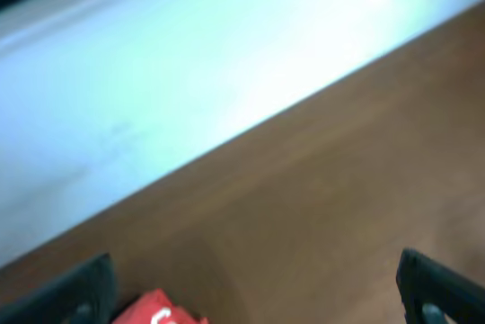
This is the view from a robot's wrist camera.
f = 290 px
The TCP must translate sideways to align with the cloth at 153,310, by 143 millimeters left.
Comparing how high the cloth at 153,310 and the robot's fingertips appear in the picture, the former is lower.
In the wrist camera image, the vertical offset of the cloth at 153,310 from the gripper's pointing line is 281 millimeters down.
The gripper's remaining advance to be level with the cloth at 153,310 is 193 millimeters.
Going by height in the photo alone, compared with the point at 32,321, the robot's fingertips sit higher.
